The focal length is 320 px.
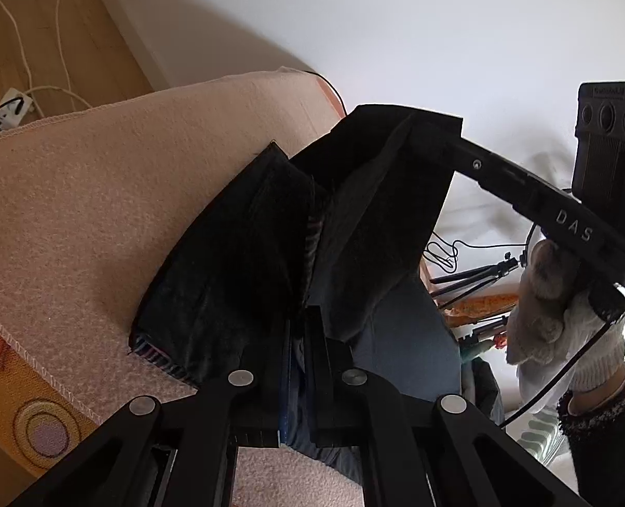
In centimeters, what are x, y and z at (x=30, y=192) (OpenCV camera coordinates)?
(-10.3, -2.0, 8.1)

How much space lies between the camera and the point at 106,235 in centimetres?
10.9

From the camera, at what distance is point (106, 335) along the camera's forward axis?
0.314 ft

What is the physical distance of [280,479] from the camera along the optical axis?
0.442 ft

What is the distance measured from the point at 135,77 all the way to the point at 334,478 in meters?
0.805

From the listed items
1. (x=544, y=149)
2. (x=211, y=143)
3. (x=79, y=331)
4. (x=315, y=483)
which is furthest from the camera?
(x=544, y=149)

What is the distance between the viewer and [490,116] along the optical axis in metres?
0.523

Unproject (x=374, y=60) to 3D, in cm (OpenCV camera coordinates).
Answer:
(12.3, -36.5, 52.1)

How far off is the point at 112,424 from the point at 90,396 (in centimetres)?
4.3

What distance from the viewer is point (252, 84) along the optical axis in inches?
10.29

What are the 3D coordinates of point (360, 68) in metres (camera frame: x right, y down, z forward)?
(0.097, -0.353, 0.534)

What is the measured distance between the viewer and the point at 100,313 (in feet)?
0.317

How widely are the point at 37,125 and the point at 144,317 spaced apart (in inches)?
3.77

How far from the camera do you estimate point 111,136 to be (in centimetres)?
12.2

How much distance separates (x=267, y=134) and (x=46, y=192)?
19.2 centimetres

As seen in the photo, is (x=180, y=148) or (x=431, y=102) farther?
(x=431, y=102)

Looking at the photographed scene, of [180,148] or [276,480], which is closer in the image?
[276,480]

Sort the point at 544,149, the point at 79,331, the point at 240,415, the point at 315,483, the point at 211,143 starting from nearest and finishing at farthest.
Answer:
the point at 240,415
the point at 79,331
the point at 315,483
the point at 211,143
the point at 544,149

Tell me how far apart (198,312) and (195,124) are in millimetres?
119

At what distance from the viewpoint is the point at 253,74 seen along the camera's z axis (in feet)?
0.909

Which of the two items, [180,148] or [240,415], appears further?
[180,148]

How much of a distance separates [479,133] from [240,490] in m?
0.668

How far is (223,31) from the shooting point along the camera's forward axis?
53.5 cm
